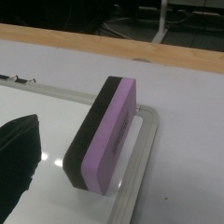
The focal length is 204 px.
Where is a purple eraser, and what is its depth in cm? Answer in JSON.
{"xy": [106, 135], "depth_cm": 16.2}
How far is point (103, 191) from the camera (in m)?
0.171
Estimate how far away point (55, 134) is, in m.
0.226
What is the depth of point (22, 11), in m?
1.435
